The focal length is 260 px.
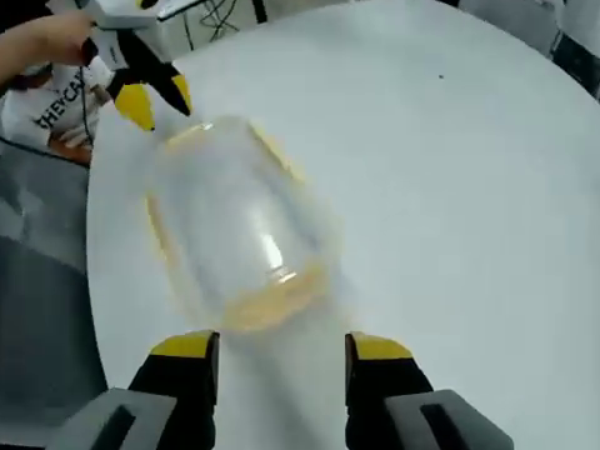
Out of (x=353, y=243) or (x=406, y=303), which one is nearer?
(x=406, y=303)

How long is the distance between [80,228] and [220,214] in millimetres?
263

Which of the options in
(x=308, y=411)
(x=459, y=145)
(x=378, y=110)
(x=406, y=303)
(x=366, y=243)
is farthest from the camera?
(x=378, y=110)

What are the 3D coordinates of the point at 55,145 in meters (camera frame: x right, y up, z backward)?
(-0.723, 0.237, -0.513)

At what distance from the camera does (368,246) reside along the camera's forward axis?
0.226 m

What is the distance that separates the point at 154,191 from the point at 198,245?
0.372 ft

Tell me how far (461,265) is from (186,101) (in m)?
0.315

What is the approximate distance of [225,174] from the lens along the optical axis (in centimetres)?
29.1

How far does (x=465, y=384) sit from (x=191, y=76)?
632 mm

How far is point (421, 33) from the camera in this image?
17.73 inches

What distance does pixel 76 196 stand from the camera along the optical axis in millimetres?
325

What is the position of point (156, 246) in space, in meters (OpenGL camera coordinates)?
(-0.153, -0.024, -0.255)

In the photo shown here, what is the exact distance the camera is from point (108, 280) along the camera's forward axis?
243 millimetres

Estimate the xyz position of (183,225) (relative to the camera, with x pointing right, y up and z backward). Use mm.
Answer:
(-124, -1, -264)

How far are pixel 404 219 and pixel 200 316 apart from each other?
0.204 m

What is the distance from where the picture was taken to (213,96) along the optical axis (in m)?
0.386

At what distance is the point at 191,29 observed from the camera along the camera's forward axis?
1.623 metres

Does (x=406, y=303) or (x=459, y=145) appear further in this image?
(x=459, y=145)

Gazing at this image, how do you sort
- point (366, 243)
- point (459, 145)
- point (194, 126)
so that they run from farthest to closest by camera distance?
point (194, 126)
point (459, 145)
point (366, 243)

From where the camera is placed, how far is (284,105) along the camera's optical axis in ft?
1.122

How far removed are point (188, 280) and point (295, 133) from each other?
0.208 m

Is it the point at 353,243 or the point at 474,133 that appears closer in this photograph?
the point at 353,243

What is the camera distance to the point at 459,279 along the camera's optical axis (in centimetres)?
19.8
